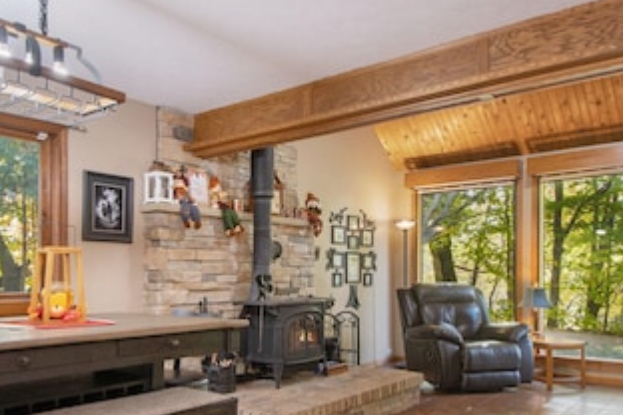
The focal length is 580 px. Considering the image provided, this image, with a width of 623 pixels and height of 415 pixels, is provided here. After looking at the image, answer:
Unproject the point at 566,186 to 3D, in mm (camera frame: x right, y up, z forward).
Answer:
(2705, 191, 6549)

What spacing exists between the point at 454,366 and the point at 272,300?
1.99m

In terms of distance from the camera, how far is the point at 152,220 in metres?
4.18

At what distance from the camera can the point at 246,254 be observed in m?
4.94

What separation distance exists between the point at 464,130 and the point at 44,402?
5.60 meters

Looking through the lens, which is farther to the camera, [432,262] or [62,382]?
[432,262]

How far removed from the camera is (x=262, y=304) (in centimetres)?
445

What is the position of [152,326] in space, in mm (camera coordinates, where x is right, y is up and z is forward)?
(-663, -496, 2332)

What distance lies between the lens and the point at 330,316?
600 cm

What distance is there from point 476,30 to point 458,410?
10.1ft

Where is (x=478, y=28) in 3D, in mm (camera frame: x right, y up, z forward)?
(827, 885, 3126)

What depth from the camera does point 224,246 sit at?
15.5 ft

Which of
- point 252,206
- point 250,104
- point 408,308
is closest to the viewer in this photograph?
point 250,104

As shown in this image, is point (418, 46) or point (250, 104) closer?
point (418, 46)

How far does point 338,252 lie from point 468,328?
154 centimetres

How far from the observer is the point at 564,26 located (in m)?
2.93

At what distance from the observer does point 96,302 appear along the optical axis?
388 centimetres

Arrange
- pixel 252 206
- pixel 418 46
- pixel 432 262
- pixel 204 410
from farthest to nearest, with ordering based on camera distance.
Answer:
pixel 432 262
pixel 252 206
pixel 418 46
pixel 204 410

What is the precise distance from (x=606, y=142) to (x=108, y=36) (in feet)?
17.0

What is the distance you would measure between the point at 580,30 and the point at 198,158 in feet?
9.15

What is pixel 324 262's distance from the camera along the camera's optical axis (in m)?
6.11

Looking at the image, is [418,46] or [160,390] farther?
[418,46]

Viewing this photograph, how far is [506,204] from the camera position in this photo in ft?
22.5
